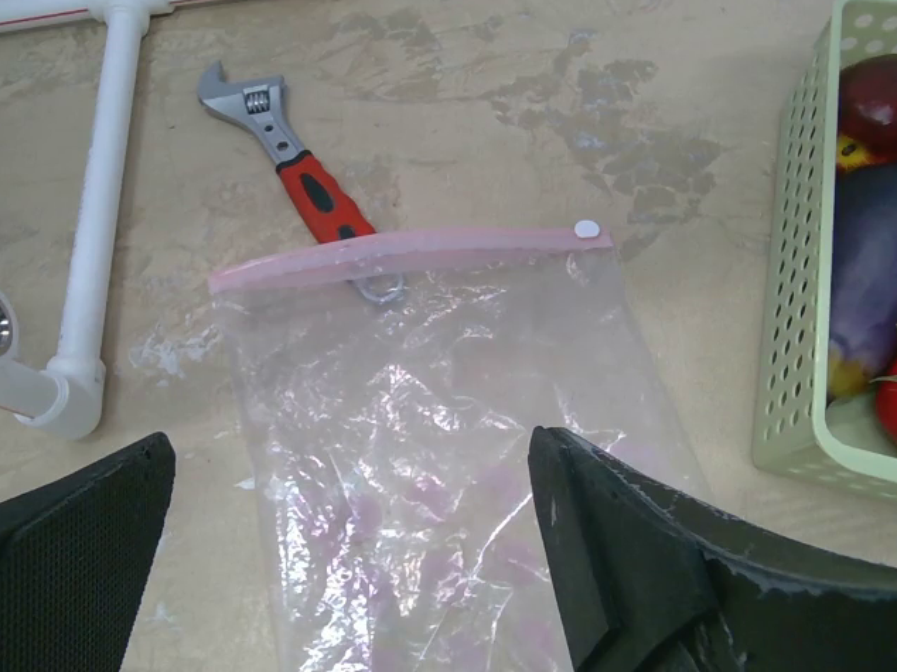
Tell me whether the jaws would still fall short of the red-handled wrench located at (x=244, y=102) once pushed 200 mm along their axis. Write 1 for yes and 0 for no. 1
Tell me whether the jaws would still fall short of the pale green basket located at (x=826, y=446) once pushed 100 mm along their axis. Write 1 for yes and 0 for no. 0
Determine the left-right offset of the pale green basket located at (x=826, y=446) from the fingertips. 199 mm to the right
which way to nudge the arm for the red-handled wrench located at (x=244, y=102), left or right left
